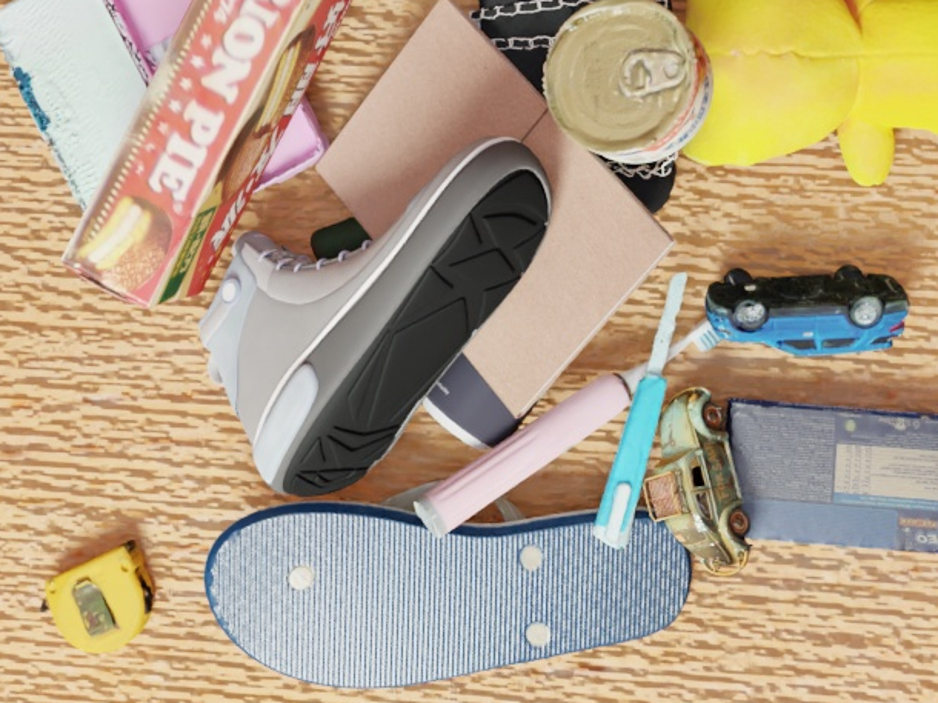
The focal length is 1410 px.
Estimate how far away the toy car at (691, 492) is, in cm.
84.0
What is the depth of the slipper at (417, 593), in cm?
86.2
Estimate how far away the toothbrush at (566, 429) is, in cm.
84.4
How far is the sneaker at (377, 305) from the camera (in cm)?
82.2
